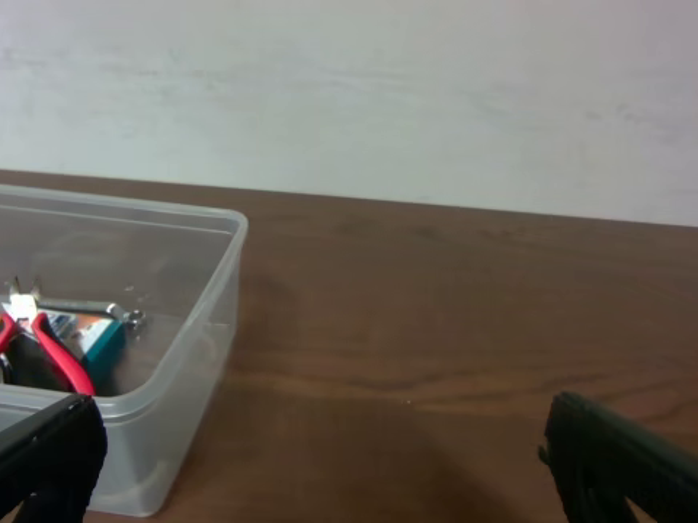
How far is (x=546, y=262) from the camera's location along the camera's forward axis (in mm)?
516

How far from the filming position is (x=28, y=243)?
34.7 centimetres

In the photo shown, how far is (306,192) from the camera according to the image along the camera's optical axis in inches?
24.22

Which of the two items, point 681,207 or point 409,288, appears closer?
point 409,288

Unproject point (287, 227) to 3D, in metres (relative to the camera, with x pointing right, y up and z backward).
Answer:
(-0.070, 0.038, -0.528)

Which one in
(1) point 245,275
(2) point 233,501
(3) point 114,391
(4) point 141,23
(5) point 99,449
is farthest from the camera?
(4) point 141,23

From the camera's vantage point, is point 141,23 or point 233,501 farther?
point 141,23

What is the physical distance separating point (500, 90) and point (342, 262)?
0.277 m

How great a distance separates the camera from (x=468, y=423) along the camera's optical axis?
1.034 feet

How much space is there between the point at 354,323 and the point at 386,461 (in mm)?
132

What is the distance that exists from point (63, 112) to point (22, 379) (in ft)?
1.391

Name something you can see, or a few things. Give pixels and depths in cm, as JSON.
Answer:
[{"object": "pale wall", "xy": [436, 87], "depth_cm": 54.8}]

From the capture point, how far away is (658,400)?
0.352 meters

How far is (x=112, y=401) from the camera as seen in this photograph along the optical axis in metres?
0.176

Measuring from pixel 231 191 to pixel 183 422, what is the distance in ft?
1.303

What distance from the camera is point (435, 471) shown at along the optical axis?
281mm

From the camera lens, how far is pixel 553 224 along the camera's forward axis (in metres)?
0.599

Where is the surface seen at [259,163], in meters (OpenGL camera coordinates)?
(-0.115, 0.125, -0.595)
